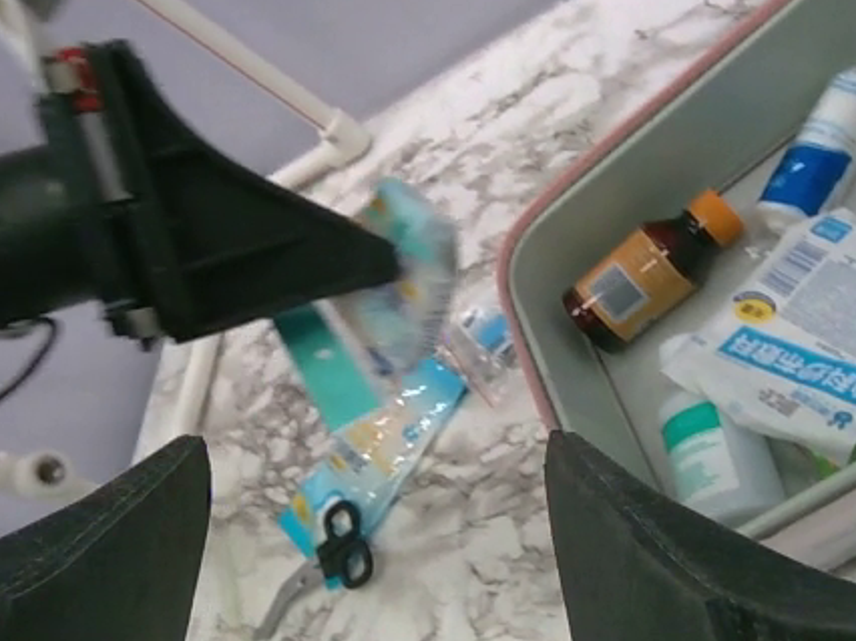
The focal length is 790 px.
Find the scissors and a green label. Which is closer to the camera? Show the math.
Scissors: at (346, 555), depth ≈ 55.4 cm
Green label: at (698, 418), depth ≈ 35.6 cm
Compare the depths: 35.6 < 55.4
Answer: green label
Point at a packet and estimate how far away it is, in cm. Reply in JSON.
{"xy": [846, 314], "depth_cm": 33.5}
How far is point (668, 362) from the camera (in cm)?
37.4
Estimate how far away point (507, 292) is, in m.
0.435
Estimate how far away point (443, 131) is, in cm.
70.4
